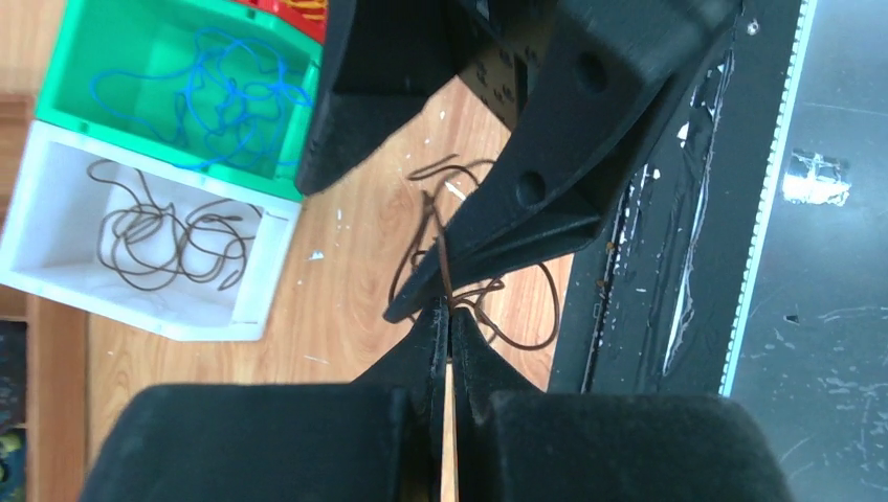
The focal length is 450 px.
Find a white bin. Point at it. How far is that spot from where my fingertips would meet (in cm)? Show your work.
Where the fingertips would meet: pixel (449, 312), depth ≈ 14.9 cm
White bin: pixel (63, 203), depth ≈ 34.4 cm
Forward = object depth - fingertip depth = 34.4 - 14.9 = 19.5 cm
Right of the fingertips ≈ -29.9 cm
Down from the fingertips ≈ -5.9 cm
Straight-line distance = √(forward² + right² + down²) = √(19.5² + (-29.9)² + (-5.9)²) = 36.2 cm
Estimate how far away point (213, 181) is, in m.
0.319
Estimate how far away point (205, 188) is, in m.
0.320
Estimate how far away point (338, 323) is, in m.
0.407
